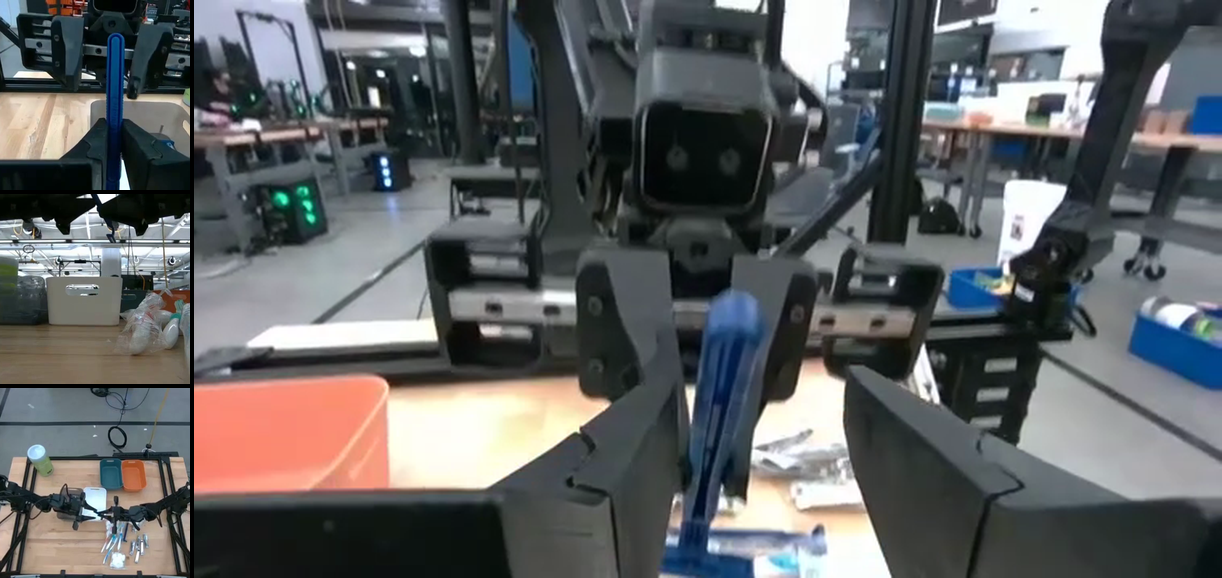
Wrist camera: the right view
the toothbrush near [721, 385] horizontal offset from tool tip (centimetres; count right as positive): -0.8
